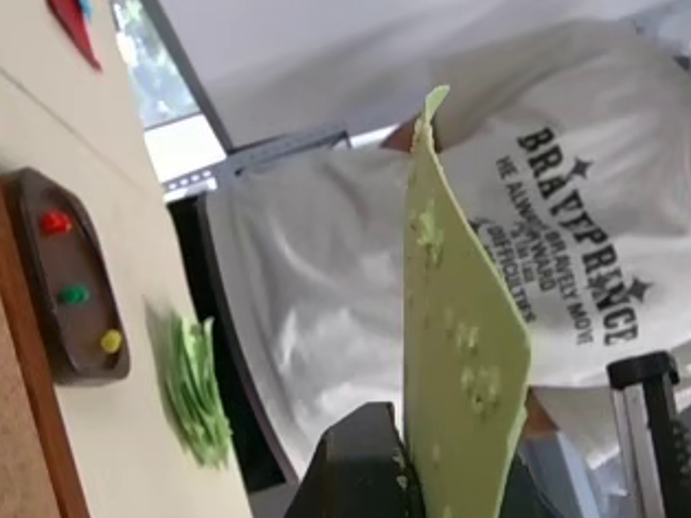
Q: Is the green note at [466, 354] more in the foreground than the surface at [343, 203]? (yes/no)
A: Yes
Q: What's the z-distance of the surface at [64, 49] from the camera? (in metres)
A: 0.502 metres
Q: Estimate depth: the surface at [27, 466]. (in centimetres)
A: 26.0 centimetres
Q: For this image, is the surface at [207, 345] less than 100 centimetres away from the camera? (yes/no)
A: Yes
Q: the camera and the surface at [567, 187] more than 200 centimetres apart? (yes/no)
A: No
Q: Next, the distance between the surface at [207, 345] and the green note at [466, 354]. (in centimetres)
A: 52.7 centimetres
